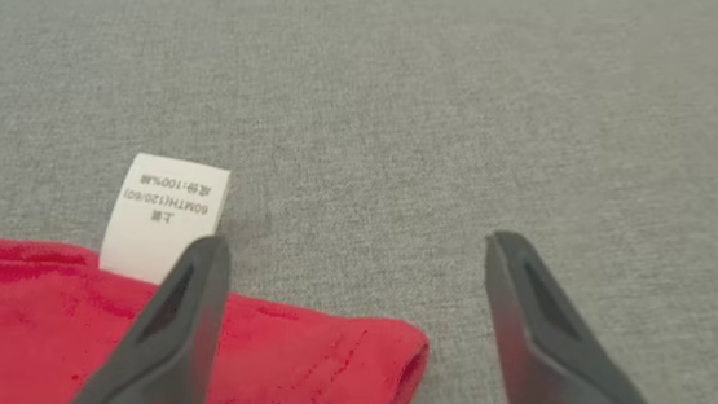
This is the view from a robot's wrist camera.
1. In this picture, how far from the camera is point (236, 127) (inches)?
Somewhere near 8 in.
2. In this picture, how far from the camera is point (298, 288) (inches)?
Somewhere near 6 in.
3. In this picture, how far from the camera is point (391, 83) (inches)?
Somewhere near 9 in.
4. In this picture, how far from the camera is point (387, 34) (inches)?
Somewhere near 10 in.
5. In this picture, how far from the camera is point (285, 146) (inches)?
Somewhere near 8 in.
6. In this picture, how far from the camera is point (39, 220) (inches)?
Somewhere near 7 in.
